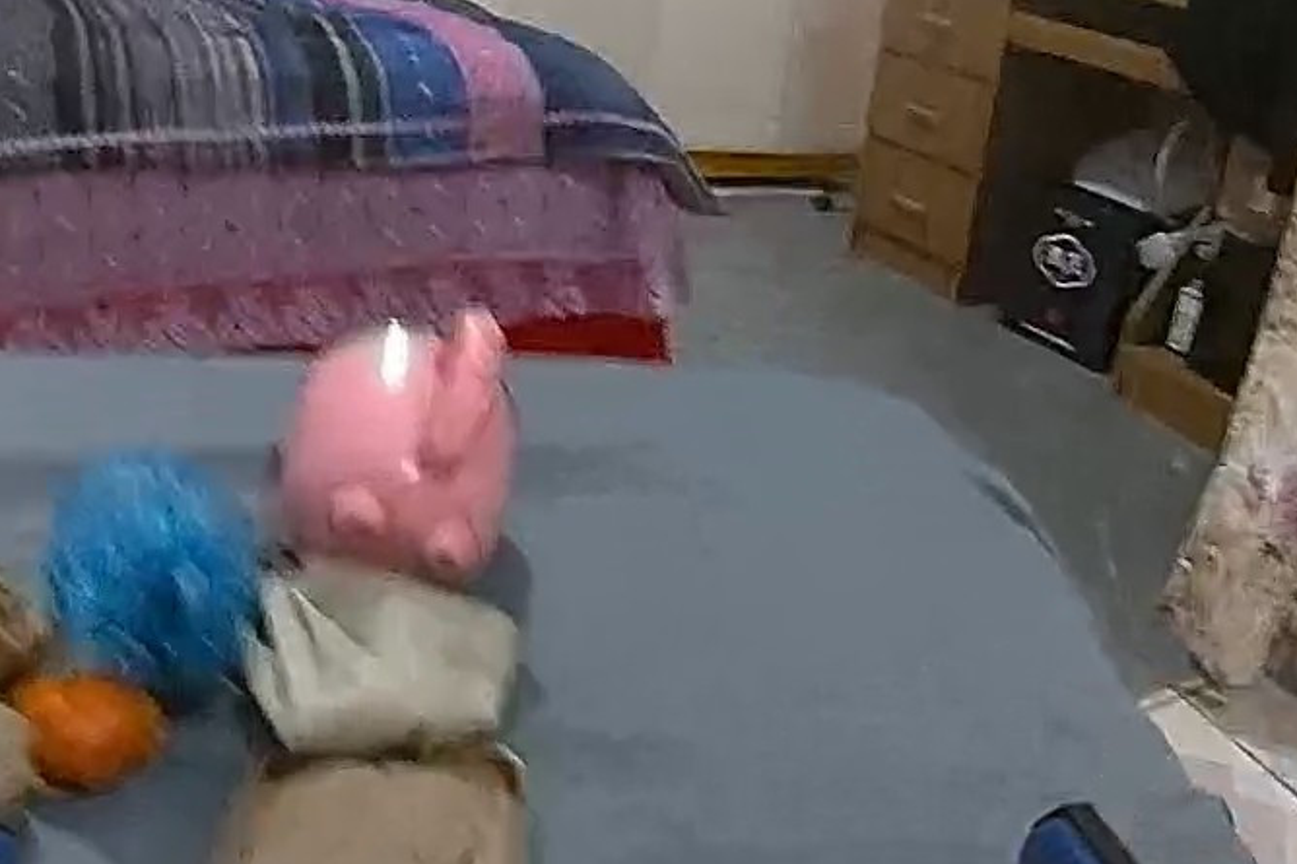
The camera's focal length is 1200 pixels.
Input: If you cut the picture in two and binned the half with the pink pig-shaped mug, which half, left or right, did you bin?
Output: left
Input: Does the right half of the photo contain more or less of the pink pig-shaped mug than the left half?
Output: less
